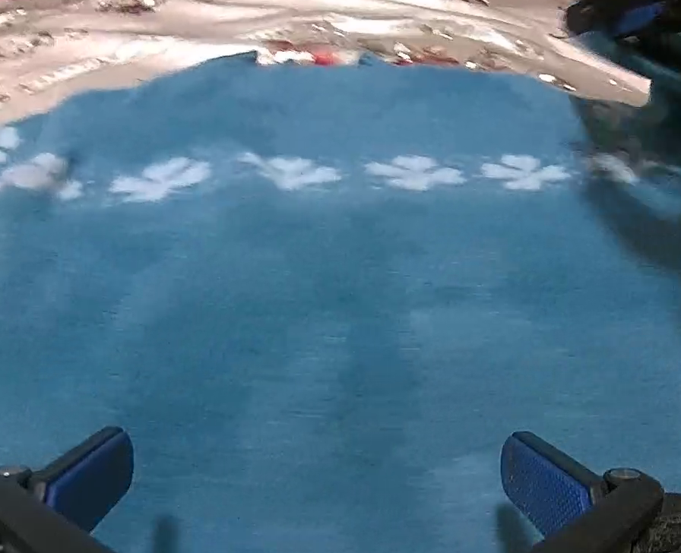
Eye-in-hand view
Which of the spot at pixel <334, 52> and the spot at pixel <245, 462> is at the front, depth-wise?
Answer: the spot at pixel <245, 462>
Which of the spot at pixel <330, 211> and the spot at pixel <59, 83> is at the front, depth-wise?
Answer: the spot at pixel <330, 211>
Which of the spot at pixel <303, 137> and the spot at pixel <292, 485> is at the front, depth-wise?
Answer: the spot at pixel <292, 485>
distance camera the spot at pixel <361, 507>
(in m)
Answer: 0.168 meters
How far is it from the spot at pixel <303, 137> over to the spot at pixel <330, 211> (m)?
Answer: 0.093 meters
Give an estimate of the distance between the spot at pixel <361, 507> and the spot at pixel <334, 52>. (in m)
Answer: 0.421 meters
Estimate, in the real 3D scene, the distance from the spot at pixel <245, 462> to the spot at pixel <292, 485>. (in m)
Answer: 0.017 meters
